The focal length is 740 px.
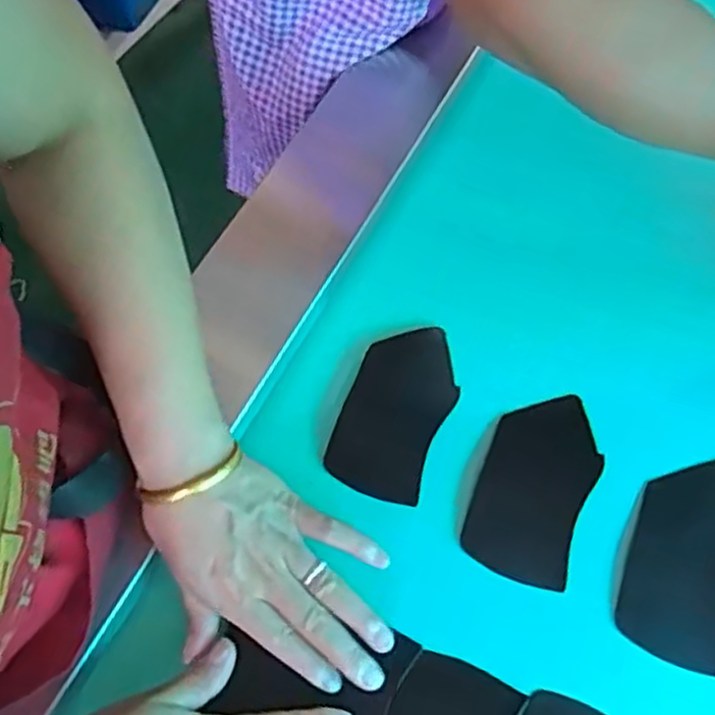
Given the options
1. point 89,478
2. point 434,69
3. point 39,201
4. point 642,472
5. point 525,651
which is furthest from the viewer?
point 434,69

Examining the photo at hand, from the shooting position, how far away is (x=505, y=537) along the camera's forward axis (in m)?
0.471

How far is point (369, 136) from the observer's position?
716mm

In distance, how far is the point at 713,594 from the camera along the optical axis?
0.453 m

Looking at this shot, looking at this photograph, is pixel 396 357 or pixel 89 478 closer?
pixel 89 478

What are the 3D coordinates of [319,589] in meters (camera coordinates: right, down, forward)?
(-0.022, 0.134, 0.423)

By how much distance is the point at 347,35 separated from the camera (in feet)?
2.060

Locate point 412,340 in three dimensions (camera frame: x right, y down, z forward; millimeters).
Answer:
(40, -13, 545)

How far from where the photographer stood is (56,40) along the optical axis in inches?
12.60

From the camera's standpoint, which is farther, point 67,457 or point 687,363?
point 687,363

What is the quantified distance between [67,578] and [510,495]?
0.275 metres

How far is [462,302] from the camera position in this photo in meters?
0.574

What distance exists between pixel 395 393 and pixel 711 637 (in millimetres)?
249

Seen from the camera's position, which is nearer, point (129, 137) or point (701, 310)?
point (129, 137)

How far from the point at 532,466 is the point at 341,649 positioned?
17.5 centimetres

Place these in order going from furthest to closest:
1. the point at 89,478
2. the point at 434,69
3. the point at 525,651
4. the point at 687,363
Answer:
the point at 434,69 > the point at 687,363 > the point at 525,651 > the point at 89,478

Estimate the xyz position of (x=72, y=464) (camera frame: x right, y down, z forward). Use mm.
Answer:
(-155, 58, 400)

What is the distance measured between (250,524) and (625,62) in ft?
1.064

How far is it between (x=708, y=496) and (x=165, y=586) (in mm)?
360

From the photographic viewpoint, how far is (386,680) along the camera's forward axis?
1.385 ft

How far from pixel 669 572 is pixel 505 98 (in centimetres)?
36.8

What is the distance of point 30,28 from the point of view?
1.015 feet

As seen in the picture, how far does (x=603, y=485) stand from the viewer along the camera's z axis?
48.6 cm
